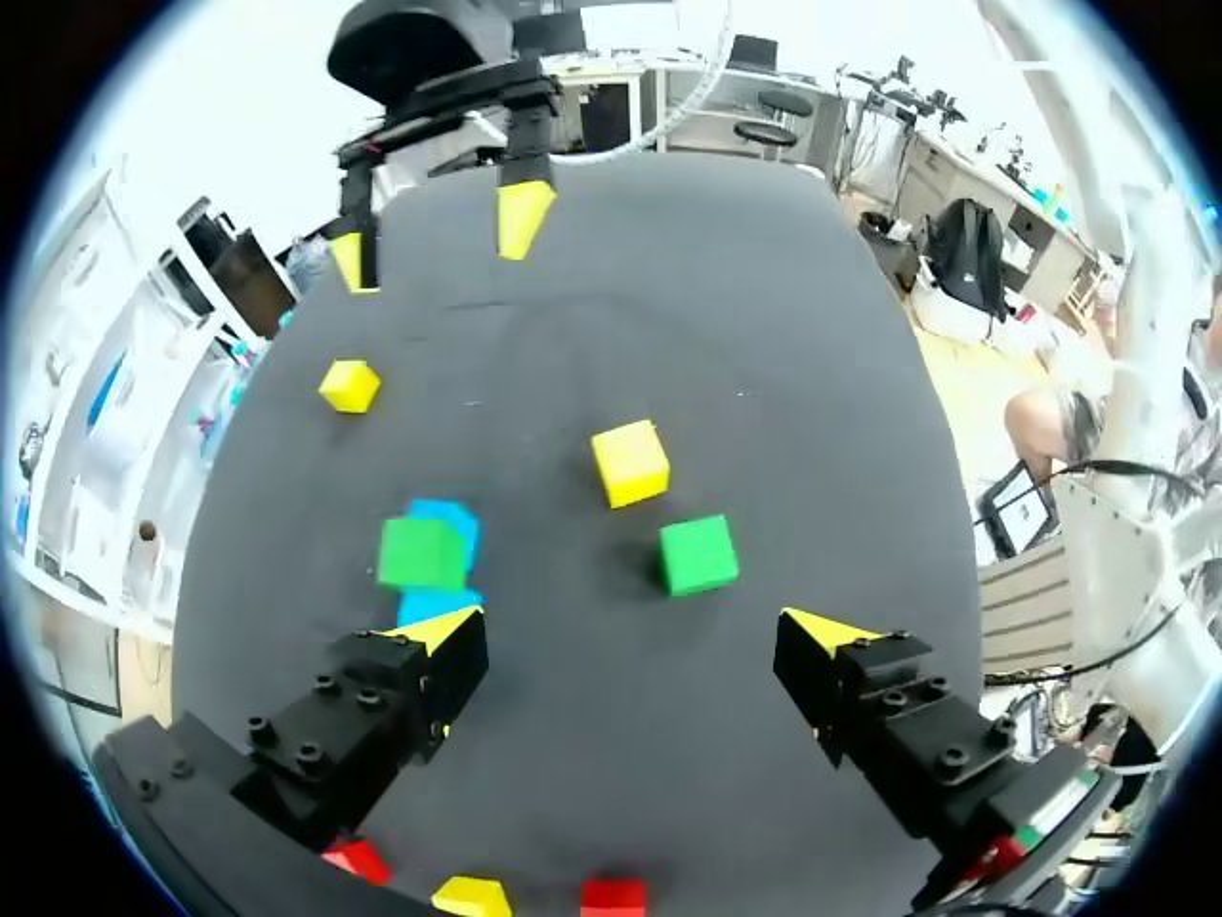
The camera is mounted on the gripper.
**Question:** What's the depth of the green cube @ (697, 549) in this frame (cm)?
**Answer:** 18 cm.

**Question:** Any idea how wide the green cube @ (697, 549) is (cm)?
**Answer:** 3 cm.

